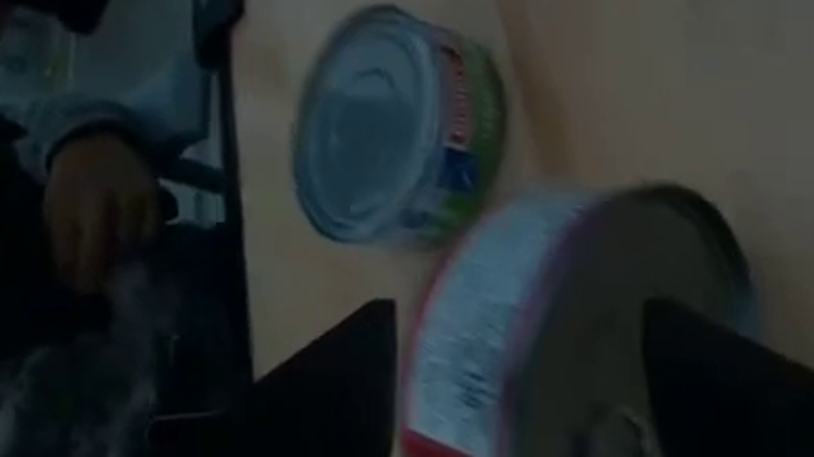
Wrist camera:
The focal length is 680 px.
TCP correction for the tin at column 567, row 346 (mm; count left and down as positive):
[-8, +7]
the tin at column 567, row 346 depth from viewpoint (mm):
114
